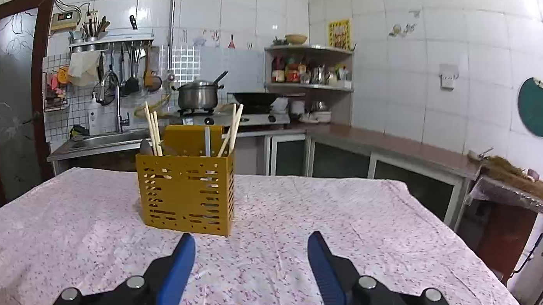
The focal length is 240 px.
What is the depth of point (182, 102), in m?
1.367
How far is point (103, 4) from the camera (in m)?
1.134
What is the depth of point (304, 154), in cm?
164.1
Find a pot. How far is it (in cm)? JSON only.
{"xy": [198, 94], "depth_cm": 133.8}
